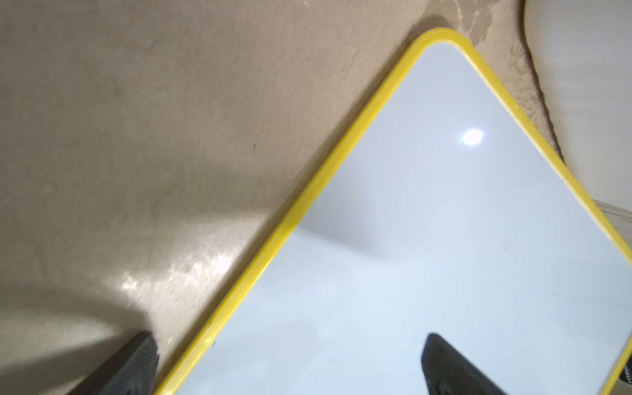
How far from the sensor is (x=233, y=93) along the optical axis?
8.7 cm

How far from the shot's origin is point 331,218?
12.1cm

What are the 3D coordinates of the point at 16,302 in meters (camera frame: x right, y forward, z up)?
(-0.082, 0.068, -0.027)

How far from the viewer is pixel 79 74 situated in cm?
6.4

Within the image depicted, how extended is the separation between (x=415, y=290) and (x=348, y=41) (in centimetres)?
11.3

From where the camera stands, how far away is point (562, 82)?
178mm

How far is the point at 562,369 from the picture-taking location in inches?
8.15

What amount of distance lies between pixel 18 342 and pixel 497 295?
213 mm

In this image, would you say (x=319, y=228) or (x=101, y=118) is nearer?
(x=101, y=118)

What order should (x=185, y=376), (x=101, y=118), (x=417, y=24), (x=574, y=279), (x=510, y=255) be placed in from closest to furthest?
(x=101, y=118)
(x=185, y=376)
(x=417, y=24)
(x=510, y=255)
(x=574, y=279)

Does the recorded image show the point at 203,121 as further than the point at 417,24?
No

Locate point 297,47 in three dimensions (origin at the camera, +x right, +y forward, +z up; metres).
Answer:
(-0.007, 0.096, 0.050)

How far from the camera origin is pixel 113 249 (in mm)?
79

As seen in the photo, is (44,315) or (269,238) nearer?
(44,315)

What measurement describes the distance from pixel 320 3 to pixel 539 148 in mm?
155

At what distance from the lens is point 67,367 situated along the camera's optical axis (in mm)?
81

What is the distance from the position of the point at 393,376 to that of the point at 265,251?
9.9 centimetres

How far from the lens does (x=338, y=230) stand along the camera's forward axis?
12.3 centimetres

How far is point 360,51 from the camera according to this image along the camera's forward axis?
0.111 m

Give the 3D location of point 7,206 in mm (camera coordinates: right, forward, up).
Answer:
(-77, 62, -2)

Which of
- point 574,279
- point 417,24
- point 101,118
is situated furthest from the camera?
point 574,279

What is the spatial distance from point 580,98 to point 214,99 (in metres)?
0.215
